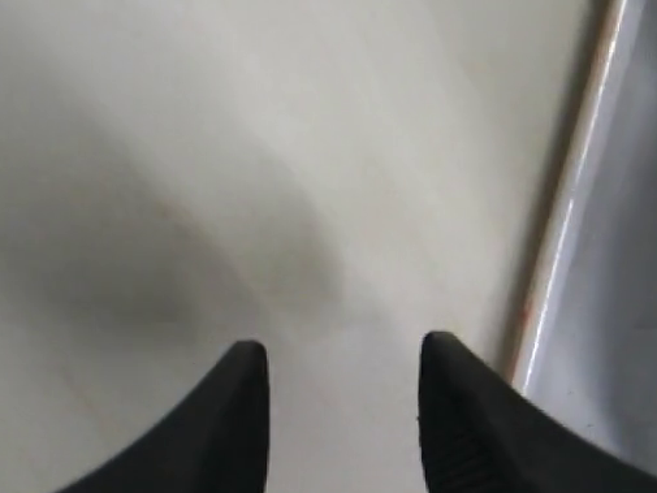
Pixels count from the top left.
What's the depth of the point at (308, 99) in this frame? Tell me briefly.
The depth of the point at (308, 99) is 5.6 in.
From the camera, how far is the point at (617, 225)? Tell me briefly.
The point at (617, 225) sits 6.6 in from the camera.
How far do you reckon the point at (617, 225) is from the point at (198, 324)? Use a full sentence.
The point at (617, 225) and the point at (198, 324) are 4.3 in apart.
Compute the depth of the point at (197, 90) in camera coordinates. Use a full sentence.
The distance between the lens and the point at (197, 90) is 5.3 in.
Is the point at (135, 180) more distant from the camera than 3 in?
Yes.
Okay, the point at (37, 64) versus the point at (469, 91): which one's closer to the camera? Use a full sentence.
Between the point at (37, 64) and the point at (469, 91), the lens is nearest to the point at (37, 64).
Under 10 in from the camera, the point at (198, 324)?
Yes.
